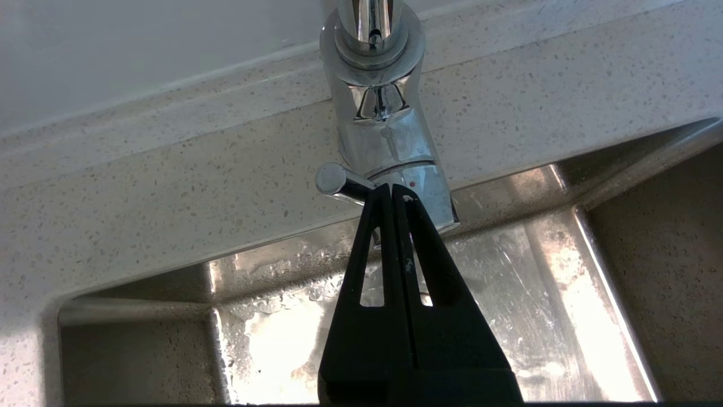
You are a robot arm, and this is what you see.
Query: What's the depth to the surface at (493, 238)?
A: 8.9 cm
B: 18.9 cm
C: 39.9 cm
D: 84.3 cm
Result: C
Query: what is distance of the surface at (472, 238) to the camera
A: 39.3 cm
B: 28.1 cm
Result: A
